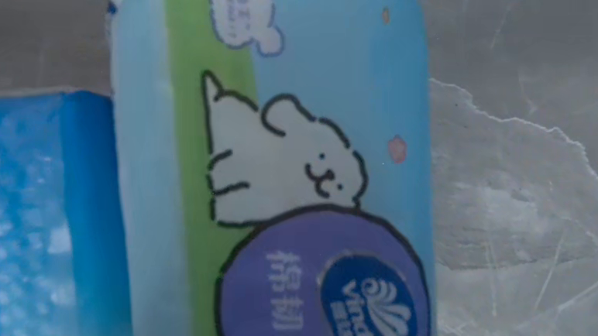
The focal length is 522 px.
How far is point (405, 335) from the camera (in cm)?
9.5
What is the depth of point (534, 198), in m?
0.21
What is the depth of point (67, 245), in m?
0.10
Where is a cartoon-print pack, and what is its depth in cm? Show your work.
Location: (285, 148)
Edges: (130, 265), (430, 253)
Span in pixels = √((430 − 130)² + (265 − 253)²) = 300 px
Real span ≈ 5.6 cm
Distance from the camera = focal length × real span / span in pixels = 522 × 5.6 / 300 = 9.7 cm
